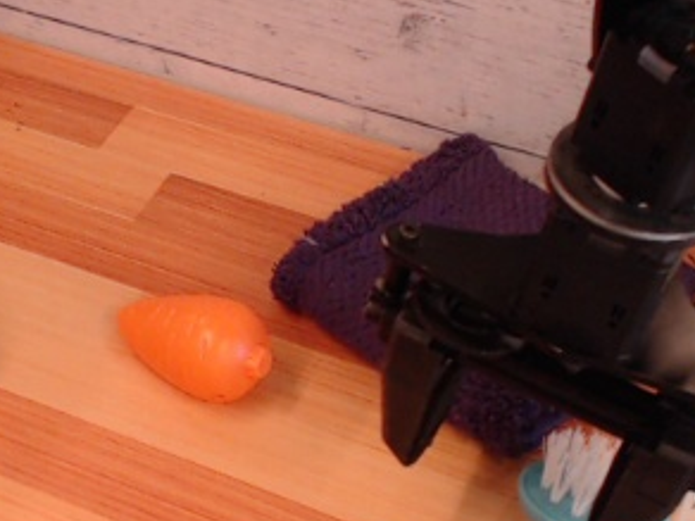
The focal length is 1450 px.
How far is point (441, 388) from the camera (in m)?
0.382
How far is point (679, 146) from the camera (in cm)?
28.8
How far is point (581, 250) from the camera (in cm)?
32.1
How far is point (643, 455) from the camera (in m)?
0.343
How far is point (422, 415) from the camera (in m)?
0.377
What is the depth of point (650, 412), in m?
0.350
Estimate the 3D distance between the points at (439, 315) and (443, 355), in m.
0.010
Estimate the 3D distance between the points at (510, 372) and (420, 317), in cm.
2.7
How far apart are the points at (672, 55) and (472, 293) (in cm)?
8.2
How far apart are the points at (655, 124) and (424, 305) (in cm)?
8.7
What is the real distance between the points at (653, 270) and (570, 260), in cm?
1.9
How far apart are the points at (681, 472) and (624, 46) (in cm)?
10.7
